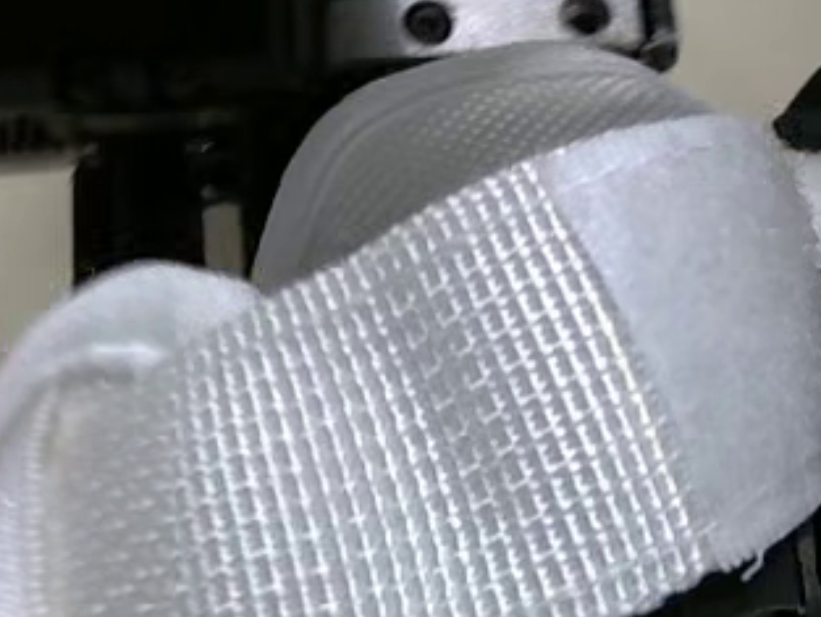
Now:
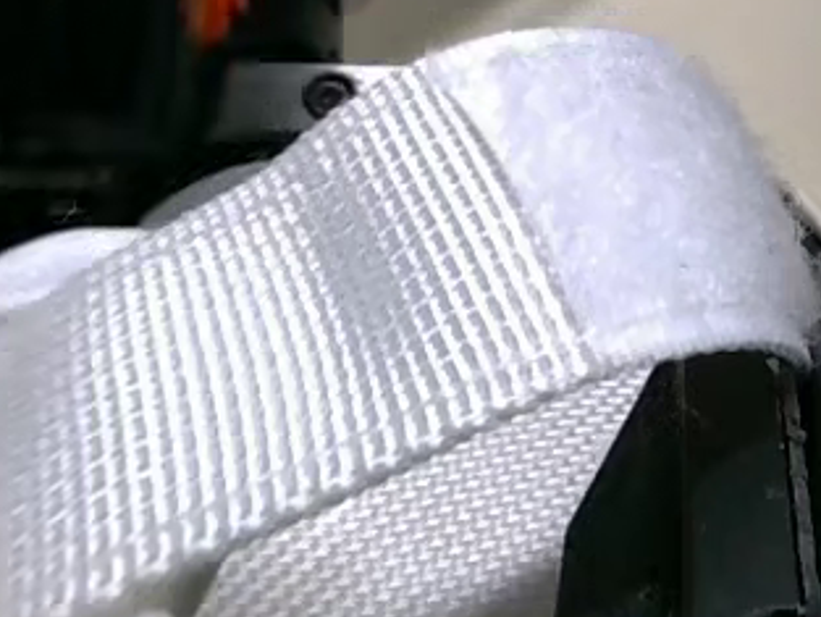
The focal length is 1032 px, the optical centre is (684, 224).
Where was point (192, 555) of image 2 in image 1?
on the gripper
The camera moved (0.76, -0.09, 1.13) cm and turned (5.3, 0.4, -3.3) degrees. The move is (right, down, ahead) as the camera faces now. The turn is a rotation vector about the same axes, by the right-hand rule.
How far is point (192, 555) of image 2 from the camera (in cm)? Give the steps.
In image 1: it moves with the camera, so can't triangulate
Depth ~ 5.7 cm
